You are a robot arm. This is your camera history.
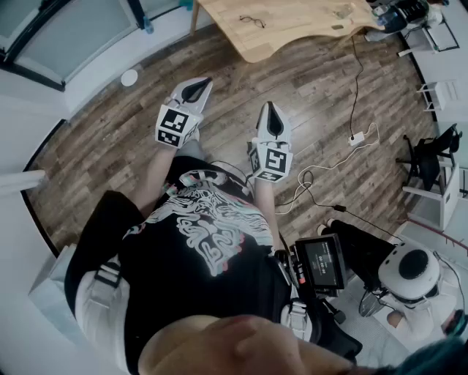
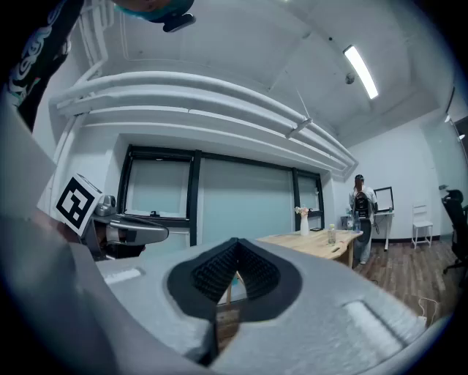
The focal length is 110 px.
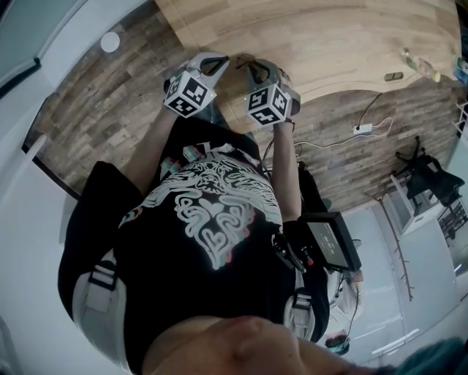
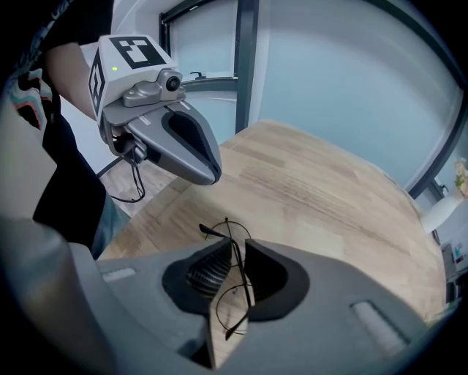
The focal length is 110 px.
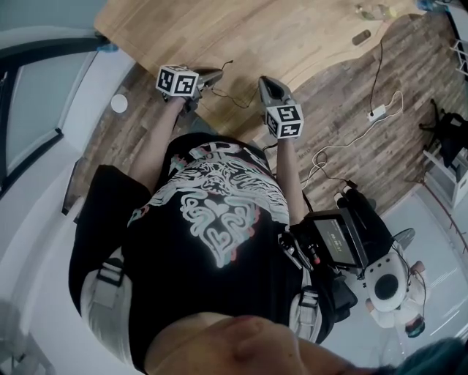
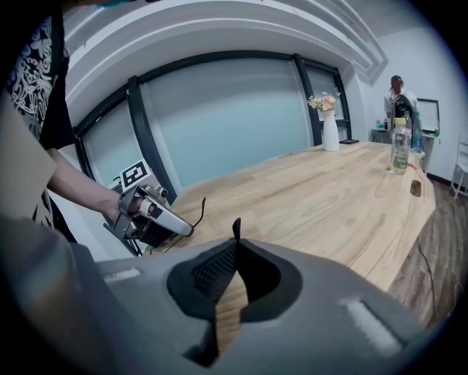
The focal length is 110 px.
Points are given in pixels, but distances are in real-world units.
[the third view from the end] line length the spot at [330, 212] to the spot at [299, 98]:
789 mm
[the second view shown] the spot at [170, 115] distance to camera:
972 mm
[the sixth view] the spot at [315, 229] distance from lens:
158 mm
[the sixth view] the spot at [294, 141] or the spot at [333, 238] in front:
The spot at [333, 238]
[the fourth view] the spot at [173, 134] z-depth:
100 mm
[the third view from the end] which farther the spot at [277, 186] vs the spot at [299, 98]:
The spot at [299, 98]
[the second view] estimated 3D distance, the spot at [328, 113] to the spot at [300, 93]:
1091 mm
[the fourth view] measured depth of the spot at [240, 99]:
663 mm
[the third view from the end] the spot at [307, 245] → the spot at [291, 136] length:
370 mm
